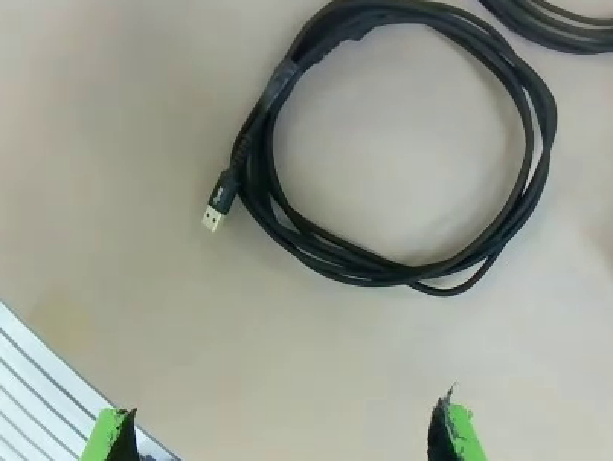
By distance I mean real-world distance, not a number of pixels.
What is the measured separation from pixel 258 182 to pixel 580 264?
20.0 cm

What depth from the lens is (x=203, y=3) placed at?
0.984 feet

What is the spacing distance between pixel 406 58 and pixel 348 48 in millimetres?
33

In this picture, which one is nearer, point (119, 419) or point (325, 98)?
point (119, 419)

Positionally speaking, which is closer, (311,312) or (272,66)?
(272,66)

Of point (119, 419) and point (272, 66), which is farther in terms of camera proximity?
point (272, 66)

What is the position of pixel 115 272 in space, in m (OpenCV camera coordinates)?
(-0.121, 0.026, 0.333)

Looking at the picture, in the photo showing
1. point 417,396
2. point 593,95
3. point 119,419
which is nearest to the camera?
point 119,419

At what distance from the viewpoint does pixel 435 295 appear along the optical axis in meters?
0.320

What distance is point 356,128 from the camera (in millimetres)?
307

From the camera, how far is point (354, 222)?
0.316 meters

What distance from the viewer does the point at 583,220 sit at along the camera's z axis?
1.001ft

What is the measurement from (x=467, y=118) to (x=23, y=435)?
545 mm

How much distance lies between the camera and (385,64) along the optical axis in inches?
11.78

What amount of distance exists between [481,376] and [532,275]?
7.1cm

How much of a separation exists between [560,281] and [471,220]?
7.0 cm

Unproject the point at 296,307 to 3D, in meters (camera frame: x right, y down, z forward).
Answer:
(-0.006, 0.046, 0.328)

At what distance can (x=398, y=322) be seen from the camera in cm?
32.5

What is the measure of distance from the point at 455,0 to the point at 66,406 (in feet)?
1.674

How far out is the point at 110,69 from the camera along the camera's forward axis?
12.21 inches

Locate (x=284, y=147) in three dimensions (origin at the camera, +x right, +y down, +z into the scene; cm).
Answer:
(-1.2, -4.7, 31.2)

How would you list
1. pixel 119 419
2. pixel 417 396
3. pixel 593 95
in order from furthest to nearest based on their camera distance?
1. pixel 417 396
2. pixel 593 95
3. pixel 119 419

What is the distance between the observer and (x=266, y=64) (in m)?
0.304
